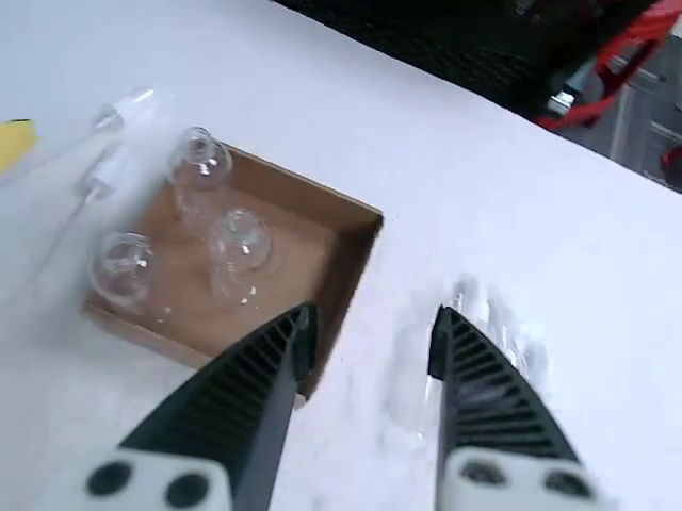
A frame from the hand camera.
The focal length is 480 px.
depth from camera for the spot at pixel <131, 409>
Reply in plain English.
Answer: 13.0 in.
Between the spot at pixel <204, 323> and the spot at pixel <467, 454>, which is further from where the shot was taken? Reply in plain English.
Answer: The spot at pixel <204, 323> is deeper.
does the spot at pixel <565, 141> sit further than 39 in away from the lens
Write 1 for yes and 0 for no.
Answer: 0
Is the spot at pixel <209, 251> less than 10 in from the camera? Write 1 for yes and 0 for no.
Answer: 0
